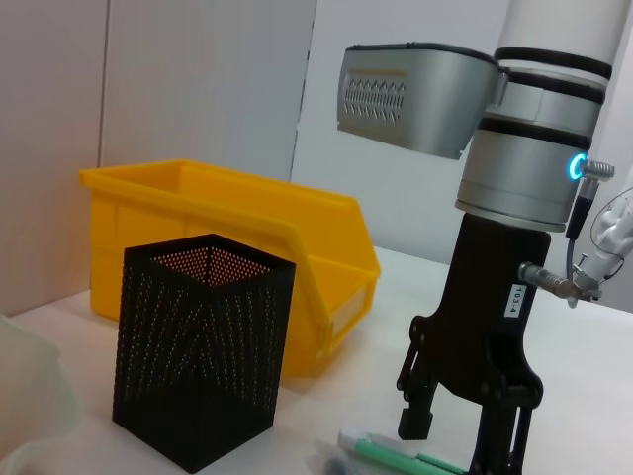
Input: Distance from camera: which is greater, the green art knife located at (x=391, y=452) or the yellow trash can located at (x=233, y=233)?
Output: The yellow trash can
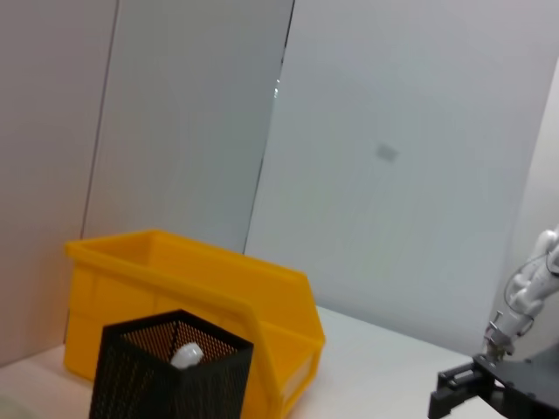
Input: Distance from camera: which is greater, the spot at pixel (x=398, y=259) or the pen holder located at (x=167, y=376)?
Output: The spot at pixel (x=398, y=259)
